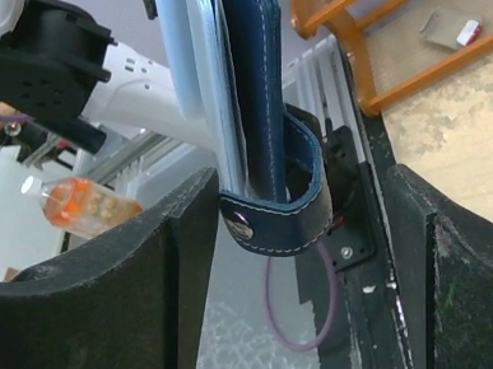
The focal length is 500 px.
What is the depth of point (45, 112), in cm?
42.7
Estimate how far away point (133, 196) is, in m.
1.014
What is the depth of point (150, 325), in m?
0.084
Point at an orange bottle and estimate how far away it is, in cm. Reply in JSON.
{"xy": [80, 206], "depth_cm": 83.0}
